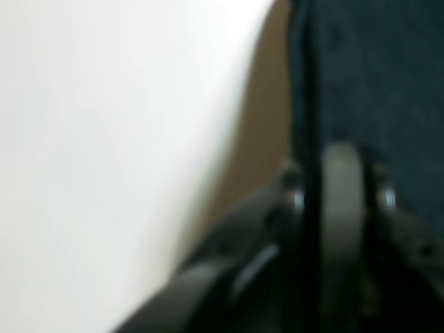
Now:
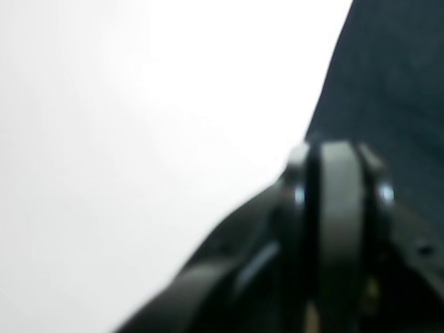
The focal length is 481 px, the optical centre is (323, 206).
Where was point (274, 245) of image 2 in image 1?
on the gripper
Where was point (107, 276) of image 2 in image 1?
out of view
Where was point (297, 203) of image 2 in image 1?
on the gripper
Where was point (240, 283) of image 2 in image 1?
on the gripper
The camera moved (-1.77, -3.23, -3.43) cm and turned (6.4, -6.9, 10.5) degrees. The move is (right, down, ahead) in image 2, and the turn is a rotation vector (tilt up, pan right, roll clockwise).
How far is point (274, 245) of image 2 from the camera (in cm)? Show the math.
Match in image 1: it moves with the camera, so can't triangulate
Depth by eye ≈ 9.1 cm
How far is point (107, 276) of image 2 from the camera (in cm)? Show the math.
Match in image 1: out of view, so can't triangulate
Depth by eye ≈ 19.6 cm
